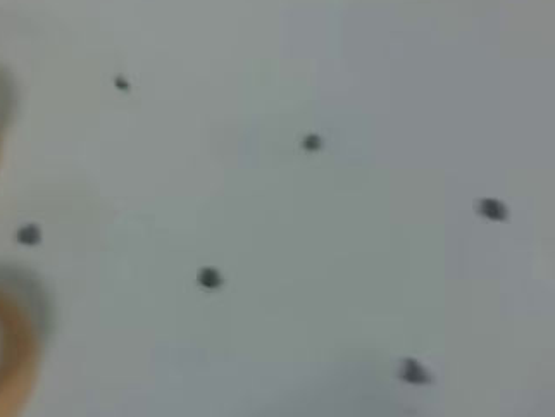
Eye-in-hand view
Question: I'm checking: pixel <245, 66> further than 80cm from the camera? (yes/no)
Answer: no

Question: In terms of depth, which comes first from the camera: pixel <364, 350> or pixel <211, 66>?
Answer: pixel <364, 350>

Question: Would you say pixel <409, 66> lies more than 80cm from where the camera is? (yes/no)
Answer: no

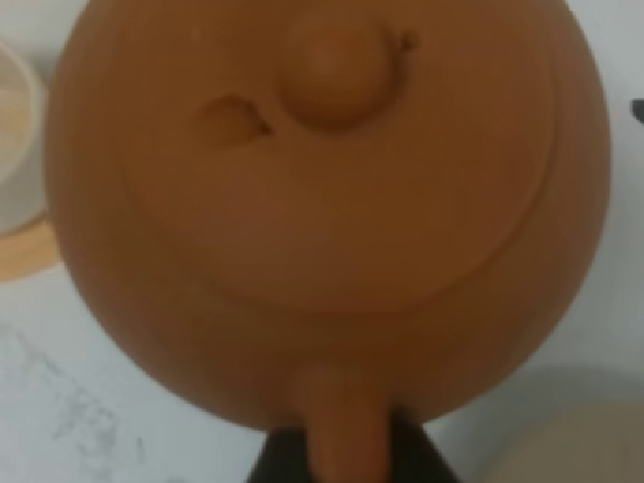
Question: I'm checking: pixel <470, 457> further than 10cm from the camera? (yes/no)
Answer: yes

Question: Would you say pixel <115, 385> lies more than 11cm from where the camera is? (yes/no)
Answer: yes

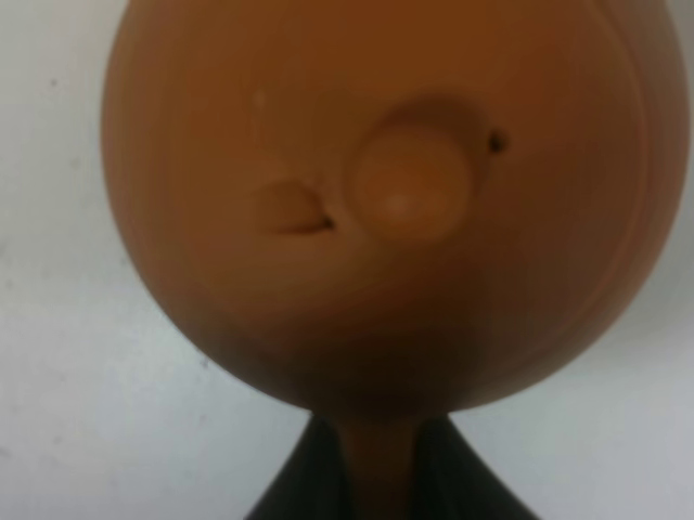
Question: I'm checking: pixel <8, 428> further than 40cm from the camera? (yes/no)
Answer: no

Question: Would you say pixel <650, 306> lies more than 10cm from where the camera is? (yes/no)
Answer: yes

